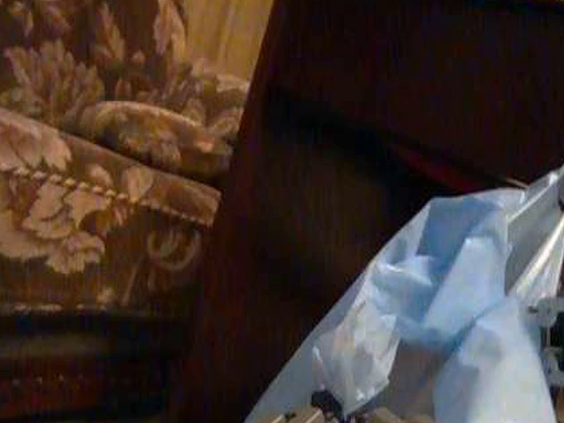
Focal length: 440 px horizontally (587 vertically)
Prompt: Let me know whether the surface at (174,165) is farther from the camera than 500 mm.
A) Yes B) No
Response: A

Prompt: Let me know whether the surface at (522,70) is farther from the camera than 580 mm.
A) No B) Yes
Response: A

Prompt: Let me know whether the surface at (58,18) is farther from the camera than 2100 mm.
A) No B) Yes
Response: A

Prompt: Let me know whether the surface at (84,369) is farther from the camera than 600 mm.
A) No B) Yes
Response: B

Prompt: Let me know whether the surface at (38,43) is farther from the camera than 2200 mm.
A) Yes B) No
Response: B

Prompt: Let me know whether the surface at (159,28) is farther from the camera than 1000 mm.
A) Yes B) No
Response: A

